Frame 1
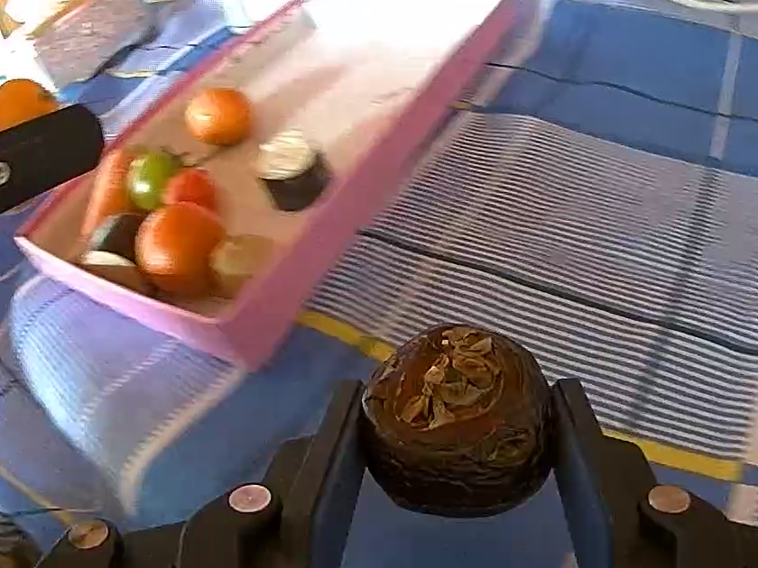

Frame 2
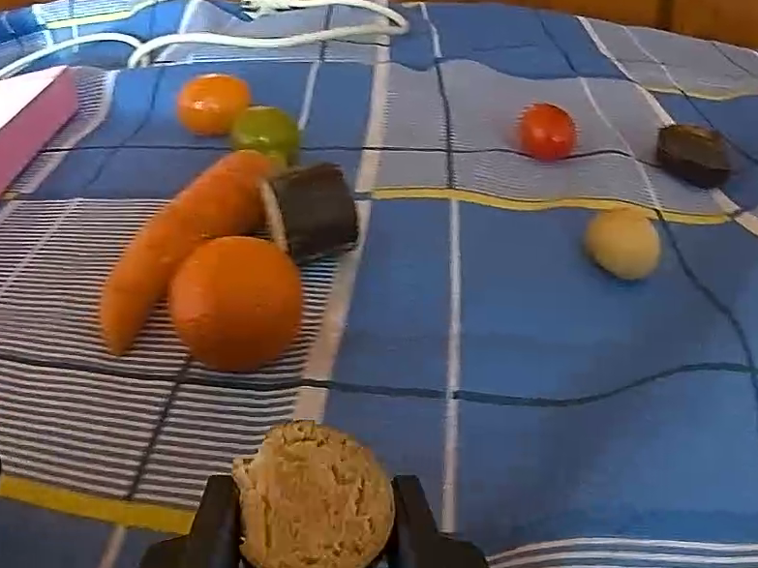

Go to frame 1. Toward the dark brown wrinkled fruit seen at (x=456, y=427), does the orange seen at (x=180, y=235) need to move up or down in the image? down
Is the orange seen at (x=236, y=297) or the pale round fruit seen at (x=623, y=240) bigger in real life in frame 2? the orange
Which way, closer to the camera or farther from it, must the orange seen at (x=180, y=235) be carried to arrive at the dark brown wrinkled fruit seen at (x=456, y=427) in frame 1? closer
